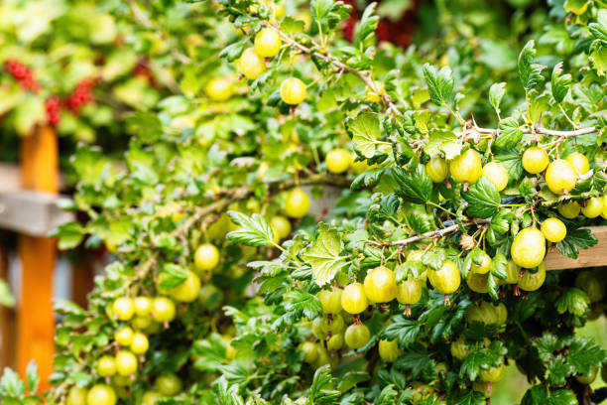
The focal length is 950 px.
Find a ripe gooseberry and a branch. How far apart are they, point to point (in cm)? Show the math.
Ripe gooseberry: pixel (528, 248), depth: about 50.9 cm
Branch: pixel (338, 66), depth: about 61.8 cm
Gap in the image plane: about 14.9 cm
Depth gap = 61.8 - 50.9 = 10.9 cm
Distance = sqrt(gap in the image plane^2 + depth gap^2) = sqrt(14.9^2 + 10.9^2) = 18.5 cm
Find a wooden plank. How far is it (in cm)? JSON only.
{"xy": [37, 259], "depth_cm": 128.9}
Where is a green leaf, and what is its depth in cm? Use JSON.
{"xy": [324, 255], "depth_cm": 54.1}
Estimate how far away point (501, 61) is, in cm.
86.3
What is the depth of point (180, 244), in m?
0.714
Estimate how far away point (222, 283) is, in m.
0.795
